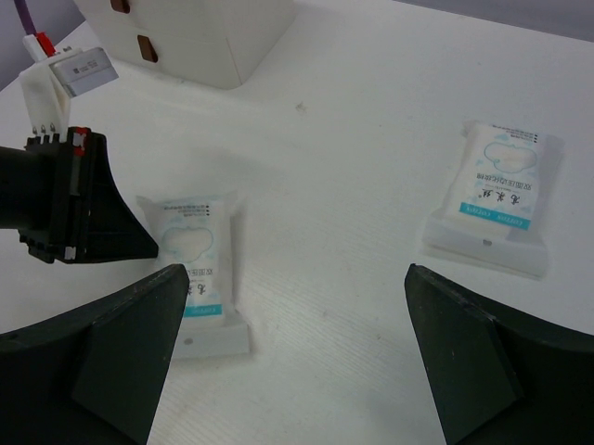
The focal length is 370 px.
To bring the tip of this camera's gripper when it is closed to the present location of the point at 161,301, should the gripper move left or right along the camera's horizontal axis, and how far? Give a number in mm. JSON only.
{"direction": "left", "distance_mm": 45}

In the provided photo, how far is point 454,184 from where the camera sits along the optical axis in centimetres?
36.4

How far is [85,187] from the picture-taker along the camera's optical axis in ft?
0.890

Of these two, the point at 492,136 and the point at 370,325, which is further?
the point at 492,136

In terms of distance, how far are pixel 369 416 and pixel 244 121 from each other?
36.9cm

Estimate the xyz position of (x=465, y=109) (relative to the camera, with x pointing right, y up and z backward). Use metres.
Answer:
(0.209, 0.136, -0.442)

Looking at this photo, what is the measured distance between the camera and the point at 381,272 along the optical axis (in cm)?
36.0

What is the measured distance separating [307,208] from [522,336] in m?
0.338

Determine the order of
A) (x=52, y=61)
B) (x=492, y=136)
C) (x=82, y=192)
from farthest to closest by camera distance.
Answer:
(x=492, y=136)
(x=82, y=192)
(x=52, y=61)

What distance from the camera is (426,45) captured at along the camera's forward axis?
0.505 metres

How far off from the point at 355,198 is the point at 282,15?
325 millimetres

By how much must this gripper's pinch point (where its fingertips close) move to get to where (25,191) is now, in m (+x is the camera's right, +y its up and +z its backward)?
(-0.182, 0.041, -0.096)

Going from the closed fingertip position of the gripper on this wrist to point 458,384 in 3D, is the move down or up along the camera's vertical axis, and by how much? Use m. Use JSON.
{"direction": "down", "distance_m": 0.024}

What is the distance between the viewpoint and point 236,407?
32.0 centimetres

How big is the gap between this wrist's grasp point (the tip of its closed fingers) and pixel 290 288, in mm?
222

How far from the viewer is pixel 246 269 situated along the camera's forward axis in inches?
15.04

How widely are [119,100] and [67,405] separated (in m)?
0.558

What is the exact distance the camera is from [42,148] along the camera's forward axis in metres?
0.265

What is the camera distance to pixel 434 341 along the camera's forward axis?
0.381 ft

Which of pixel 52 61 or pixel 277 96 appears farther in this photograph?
pixel 277 96

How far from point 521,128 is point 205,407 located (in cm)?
44.8

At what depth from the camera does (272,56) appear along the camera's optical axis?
541 mm

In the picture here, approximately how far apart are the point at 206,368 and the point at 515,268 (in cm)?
30.3

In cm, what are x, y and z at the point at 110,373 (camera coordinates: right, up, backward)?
(-4.5, -3.8, -9.0)

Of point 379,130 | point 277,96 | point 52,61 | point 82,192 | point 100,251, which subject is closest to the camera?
point 52,61

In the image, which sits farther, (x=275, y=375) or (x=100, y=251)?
(x=275, y=375)

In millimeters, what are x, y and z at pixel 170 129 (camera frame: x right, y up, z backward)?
(-168, 125, -497)
